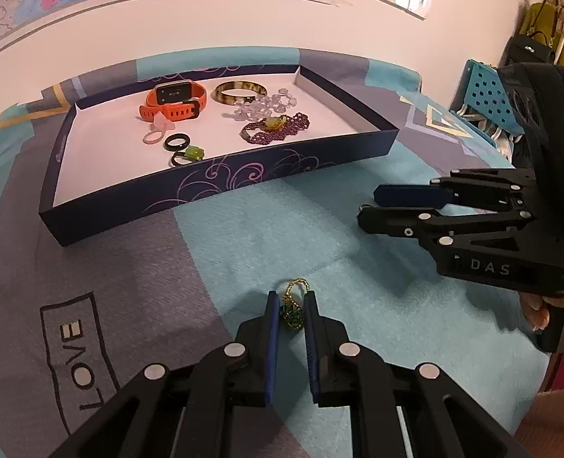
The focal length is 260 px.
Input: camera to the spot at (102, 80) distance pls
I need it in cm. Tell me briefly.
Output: From the lens, the spot at (102, 80) is about 23.7 cm away.
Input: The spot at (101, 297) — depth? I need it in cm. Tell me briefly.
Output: From where the picture was taken, the spot at (101, 297) is about 11.3 cm away.
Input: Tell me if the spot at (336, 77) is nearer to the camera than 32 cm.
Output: nope
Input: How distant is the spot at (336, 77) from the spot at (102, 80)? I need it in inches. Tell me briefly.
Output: From the spot at (102, 80) to the spot at (336, 77) it is 15.5 in.
